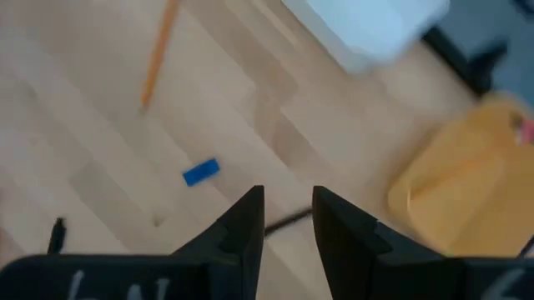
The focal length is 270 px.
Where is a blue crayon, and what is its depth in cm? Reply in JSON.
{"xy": [206, 169], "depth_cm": 37.1}
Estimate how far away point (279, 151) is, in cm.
38.5
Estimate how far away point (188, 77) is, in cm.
38.4
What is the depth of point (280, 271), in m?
0.37
